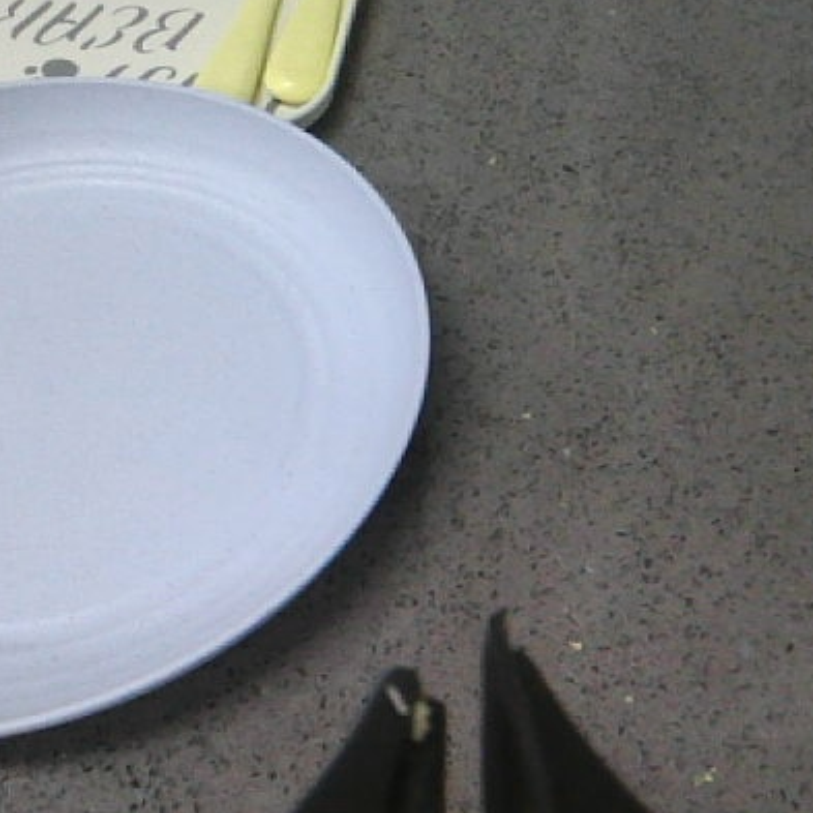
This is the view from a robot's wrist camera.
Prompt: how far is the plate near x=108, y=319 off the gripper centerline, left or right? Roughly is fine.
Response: left: 11cm

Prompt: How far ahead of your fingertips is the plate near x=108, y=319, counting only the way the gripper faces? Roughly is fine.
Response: 22cm

